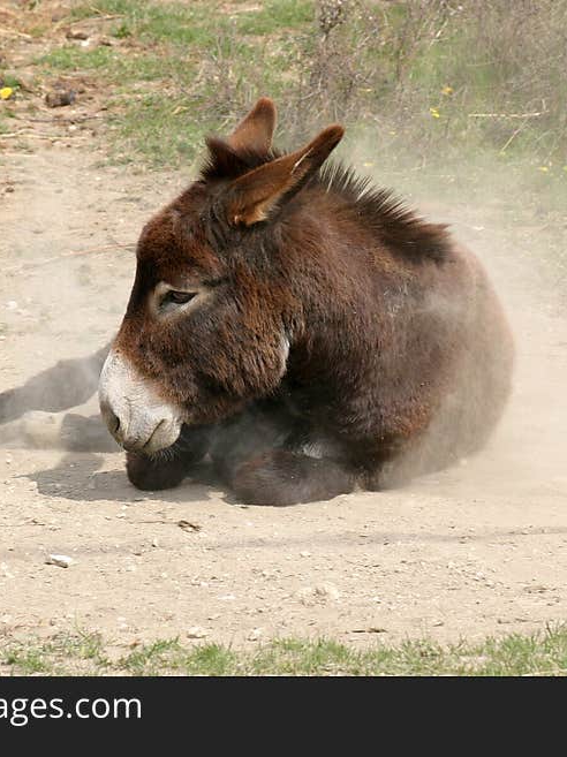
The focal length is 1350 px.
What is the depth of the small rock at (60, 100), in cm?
1328.9
